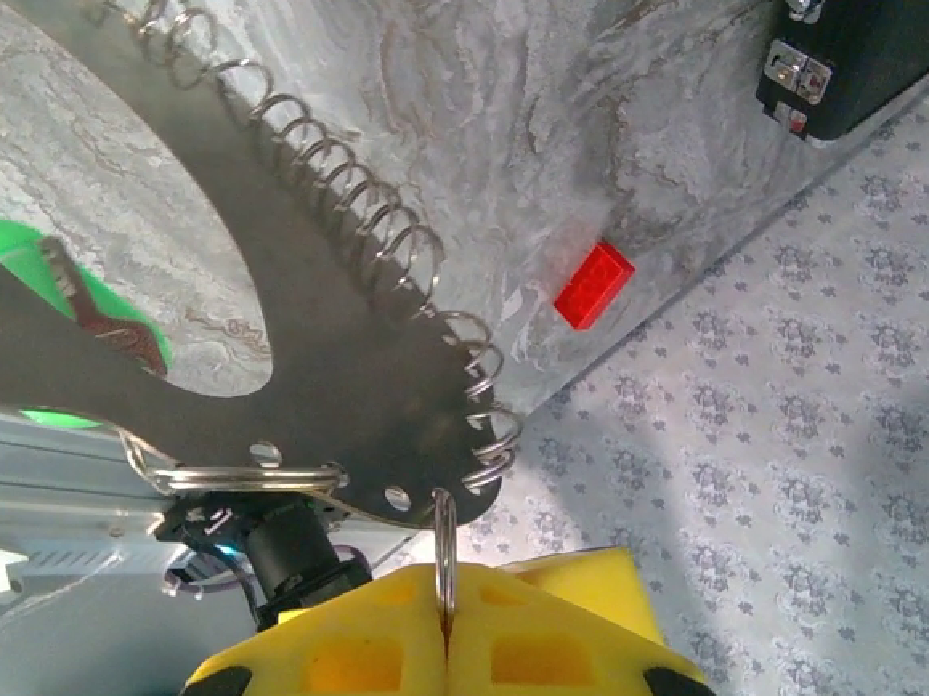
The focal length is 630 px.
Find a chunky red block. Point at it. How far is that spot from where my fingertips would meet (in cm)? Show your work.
Where the fingertips would meet: pixel (432, 585), depth ≈ 9.3 cm
Chunky red block: pixel (605, 271), depth ≈ 48.1 cm
Ahead = object depth - fingertip depth = 48.1 - 9.3 = 38.8 cm
Right of the fingertips ≈ 13.8 cm
Down from the fingertips ≈ -9.4 cm
Total distance = sqrt(ahead^2 + right^2 + down^2) = sqrt(38.8^2 + 13.8^2 + (-9.4)^2) = 42.2 cm
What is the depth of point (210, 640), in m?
0.676
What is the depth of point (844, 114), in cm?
37.4
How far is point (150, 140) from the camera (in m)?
0.232
